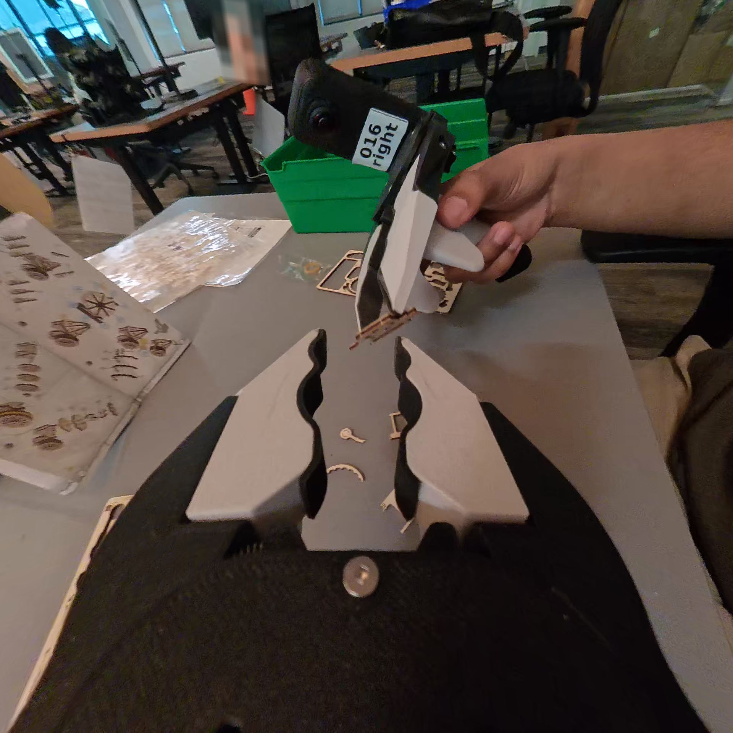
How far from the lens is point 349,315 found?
343 mm

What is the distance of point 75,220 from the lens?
9.006 feet

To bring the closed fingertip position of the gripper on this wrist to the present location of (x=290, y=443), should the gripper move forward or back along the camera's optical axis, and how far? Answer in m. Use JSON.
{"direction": "back", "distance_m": 0.074}

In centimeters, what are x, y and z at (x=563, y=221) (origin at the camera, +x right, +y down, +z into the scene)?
(15.6, -11.5, 24.3)

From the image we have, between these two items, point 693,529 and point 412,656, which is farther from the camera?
point 693,529

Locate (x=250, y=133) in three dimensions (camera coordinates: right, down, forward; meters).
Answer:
(-1.453, -2.914, 3.845)

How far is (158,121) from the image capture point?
167.9cm

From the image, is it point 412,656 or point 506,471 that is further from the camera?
point 506,471

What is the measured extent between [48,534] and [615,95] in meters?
4.754

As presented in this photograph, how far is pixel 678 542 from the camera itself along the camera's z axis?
0.569 ft

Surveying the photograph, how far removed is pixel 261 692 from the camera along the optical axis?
1.54 inches

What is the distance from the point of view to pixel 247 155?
2.796 meters

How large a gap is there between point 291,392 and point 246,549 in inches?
1.79

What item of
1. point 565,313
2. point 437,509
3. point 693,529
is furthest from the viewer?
point 565,313

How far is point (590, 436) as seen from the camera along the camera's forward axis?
0.717ft

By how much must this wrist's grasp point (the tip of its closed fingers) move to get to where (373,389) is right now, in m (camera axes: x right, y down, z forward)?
(0.006, 0.035, 0.120)

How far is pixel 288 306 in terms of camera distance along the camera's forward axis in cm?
36.8

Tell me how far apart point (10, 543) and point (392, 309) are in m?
0.332

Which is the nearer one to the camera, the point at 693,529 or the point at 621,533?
the point at 621,533

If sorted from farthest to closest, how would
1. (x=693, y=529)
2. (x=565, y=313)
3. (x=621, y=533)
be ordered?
(x=565, y=313) > (x=693, y=529) > (x=621, y=533)

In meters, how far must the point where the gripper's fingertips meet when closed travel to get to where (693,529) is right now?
0.279

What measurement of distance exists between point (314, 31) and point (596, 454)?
3.444 meters

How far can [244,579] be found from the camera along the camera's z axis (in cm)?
5.0

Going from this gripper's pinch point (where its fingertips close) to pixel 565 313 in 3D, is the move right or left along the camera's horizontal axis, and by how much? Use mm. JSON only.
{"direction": "right", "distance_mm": 192}

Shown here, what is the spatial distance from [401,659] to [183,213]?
0.772 metres

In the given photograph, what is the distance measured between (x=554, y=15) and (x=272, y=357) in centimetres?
237.4

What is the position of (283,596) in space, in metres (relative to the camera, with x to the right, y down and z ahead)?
(-0.013, 0.036, 0.048)
